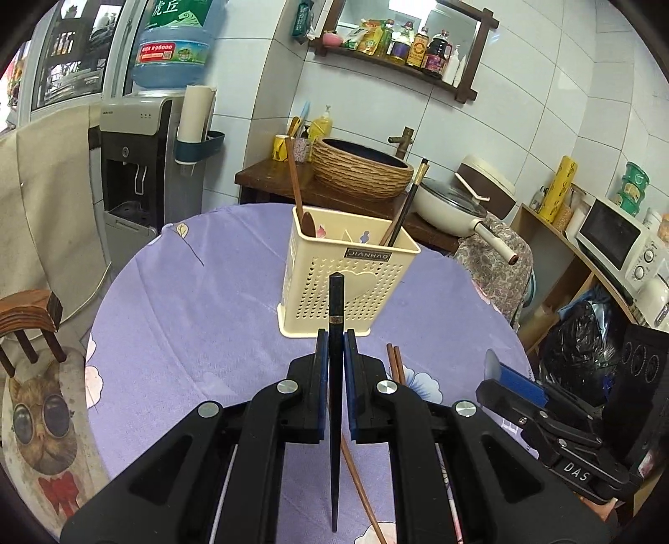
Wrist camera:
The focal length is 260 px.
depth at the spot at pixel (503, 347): 0.406 metres
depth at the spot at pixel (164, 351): 0.250 metres
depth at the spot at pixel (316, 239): 0.242 metres
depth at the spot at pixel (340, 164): 0.770 metres
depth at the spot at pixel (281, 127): 1.018 metres
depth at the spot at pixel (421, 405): 0.068 metres
